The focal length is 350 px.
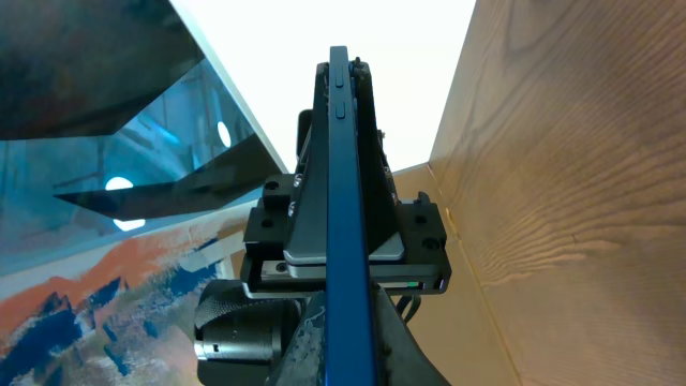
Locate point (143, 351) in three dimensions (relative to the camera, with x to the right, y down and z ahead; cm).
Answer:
(-45.8, 37.1, 80.2)

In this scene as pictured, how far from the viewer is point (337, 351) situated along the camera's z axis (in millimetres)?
64

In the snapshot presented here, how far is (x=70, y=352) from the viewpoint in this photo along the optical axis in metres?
0.803

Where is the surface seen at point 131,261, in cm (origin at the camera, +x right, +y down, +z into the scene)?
(-53.9, 18.0, 89.2)

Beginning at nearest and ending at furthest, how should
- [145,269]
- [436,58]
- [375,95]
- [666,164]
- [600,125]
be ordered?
1. [666,164]
2. [600,125]
3. [436,58]
4. [375,95]
5. [145,269]

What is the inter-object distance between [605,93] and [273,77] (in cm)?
39.7

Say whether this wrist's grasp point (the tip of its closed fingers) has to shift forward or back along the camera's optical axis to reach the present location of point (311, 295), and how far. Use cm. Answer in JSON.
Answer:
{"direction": "forward", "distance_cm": 7.3}

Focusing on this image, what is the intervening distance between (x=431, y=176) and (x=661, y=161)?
0.649 metres

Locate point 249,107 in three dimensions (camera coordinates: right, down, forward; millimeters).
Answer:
(-145, -134, 557)

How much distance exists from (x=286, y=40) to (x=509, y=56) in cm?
28.3

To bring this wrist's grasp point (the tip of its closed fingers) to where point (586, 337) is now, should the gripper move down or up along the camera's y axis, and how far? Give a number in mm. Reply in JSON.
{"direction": "down", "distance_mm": 154}

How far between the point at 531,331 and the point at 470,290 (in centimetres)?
21.4

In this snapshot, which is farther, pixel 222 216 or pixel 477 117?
pixel 222 216

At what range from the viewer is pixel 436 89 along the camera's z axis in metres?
0.629

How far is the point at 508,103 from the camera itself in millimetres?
463

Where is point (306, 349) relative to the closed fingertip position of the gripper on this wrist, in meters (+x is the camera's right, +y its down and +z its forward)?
(-0.006, -0.004, -0.028)

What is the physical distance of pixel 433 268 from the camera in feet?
0.508

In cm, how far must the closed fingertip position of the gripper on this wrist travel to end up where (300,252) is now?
5.3

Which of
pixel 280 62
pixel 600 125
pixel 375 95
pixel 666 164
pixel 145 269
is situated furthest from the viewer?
pixel 145 269

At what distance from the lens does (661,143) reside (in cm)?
26.9

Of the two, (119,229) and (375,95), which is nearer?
(375,95)

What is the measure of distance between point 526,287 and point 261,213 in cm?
54.3

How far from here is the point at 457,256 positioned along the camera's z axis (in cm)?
84.8

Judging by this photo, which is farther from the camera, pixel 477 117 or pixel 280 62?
pixel 477 117

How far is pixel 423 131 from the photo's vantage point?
76.7 centimetres

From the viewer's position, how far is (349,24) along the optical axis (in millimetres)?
448

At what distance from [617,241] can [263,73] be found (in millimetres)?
469
